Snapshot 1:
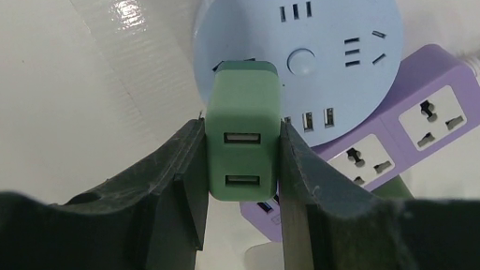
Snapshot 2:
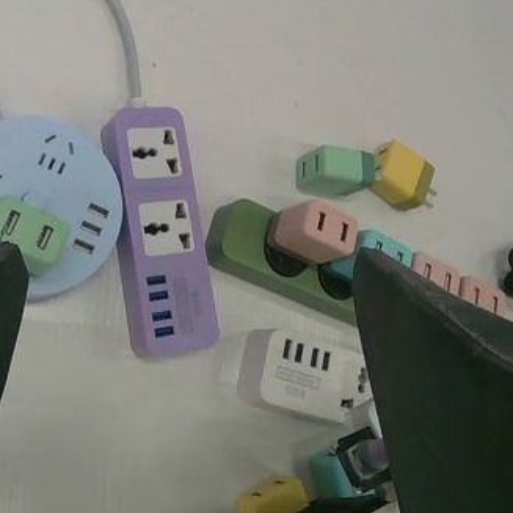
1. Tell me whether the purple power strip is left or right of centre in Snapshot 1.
right
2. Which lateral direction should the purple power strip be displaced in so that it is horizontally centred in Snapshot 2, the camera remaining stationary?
right
